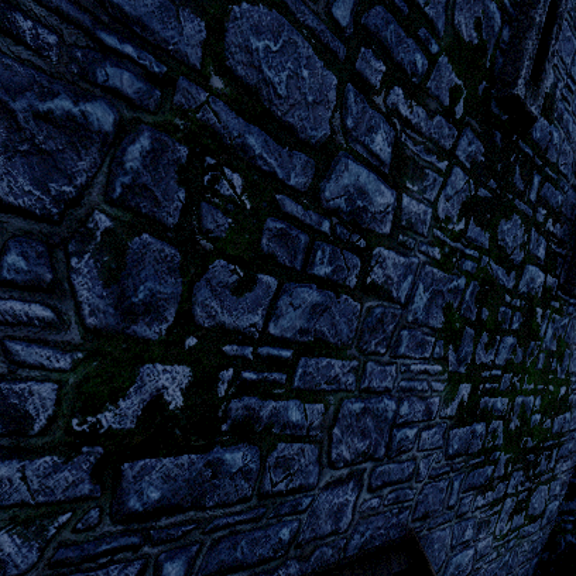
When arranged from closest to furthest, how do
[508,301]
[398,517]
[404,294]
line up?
[404,294]
[398,517]
[508,301]

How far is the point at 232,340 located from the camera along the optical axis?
8.81 feet

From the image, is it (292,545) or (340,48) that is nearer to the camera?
(340,48)

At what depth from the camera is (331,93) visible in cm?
268

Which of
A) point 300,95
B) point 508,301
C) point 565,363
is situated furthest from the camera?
point 565,363

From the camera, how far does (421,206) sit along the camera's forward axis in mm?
3592

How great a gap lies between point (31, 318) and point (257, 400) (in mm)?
1422

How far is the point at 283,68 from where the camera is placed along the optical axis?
241 cm

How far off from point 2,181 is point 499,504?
268 inches

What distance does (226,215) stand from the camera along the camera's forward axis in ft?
7.99

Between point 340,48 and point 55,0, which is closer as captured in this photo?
point 55,0

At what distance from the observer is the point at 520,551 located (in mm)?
7373

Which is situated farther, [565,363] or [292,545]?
[565,363]

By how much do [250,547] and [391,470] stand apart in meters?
1.54

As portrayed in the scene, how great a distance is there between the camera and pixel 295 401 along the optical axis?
10.4 ft

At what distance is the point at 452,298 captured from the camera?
14.0 ft

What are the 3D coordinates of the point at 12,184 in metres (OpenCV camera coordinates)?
(-1.07, -0.42, 1.78)

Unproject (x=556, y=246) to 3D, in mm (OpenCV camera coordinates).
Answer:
(3594, -578, 5810)

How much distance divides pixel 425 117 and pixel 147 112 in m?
2.25

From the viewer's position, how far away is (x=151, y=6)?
6.22 ft

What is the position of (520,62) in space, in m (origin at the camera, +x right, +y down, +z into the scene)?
(2.20, -2.13, 3.90)

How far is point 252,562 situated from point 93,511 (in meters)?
1.33

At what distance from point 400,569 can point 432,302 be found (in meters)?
2.46
